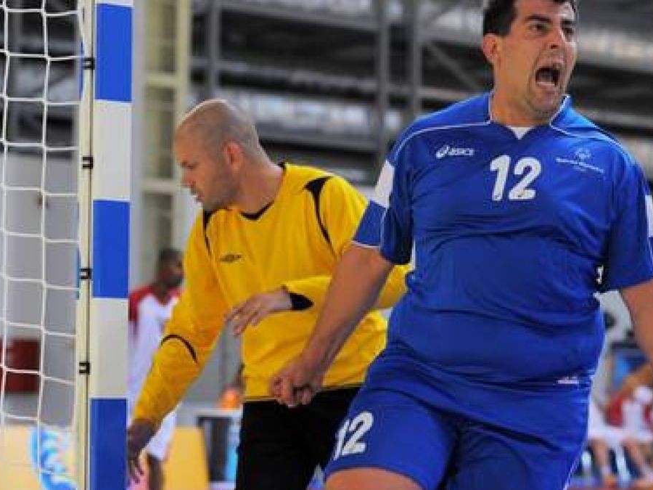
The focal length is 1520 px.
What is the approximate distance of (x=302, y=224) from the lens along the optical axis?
4710 mm

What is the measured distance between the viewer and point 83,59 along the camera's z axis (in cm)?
449

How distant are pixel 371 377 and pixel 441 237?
1.32ft

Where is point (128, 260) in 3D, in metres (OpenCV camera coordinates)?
(-0.57, 0.05, 4.41)

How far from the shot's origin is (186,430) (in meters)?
14.1

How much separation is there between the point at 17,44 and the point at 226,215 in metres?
18.0

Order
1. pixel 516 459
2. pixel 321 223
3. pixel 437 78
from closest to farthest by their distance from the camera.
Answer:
1. pixel 516 459
2. pixel 321 223
3. pixel 437 78

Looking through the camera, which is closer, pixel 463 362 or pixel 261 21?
pixel 463 362

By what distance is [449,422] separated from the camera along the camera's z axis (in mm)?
3686

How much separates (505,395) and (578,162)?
0.60 metres

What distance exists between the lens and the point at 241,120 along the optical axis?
466 cm

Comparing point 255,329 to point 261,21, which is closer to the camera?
point 255,329

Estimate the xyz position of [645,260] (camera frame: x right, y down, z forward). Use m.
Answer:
(0.80, 0.04, 3.77)

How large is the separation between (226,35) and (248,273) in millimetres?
23675

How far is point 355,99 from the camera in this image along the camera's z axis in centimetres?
3004

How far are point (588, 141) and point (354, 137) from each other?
82.1 feet

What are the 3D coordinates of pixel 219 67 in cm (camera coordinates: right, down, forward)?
(-193, -320, 2746)

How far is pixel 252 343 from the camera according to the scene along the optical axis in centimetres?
479

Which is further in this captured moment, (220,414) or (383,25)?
(383,25)

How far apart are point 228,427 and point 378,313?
31.3 feet

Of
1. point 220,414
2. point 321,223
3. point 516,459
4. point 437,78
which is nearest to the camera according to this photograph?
point 516,459

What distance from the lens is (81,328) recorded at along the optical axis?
4373 mm

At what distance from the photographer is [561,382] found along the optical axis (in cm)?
371
